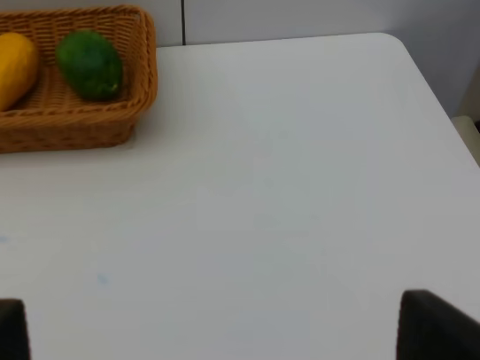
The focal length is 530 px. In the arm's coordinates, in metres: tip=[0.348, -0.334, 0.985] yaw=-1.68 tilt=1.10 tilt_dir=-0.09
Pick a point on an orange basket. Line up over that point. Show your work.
Orange basket: pixel (29, 133)
Going straight down, the gripper lands: below the image
Gap right in the image ≈ -0.173 m
Gap up in the image ≈ 0.319 m
Image right, in the arm's axes = (cos(yaw), sin(yaw)) = (cos(-1.68), sin(-1.68)) = (-0.109, -0.994)
Image up, in the arm's axes = (-sin(yaw), cos(yaw)) = (0.994, -0.109)
Move = gap right × image right + gap up × image up = -0.173 × (-0.109, -0.994) + 0.319 × (0.994, -0.109) = (0.336, 0.137) m
New position = tip + move = (0.348, -0.334) + (0.336, 0.137) = (0.684, -0.197) m
Length of the move = √(0.336² + 0.137²) = 0.363 m
Already lined up (within 0.02 m)? 0.363 ≥ 0.02, so no
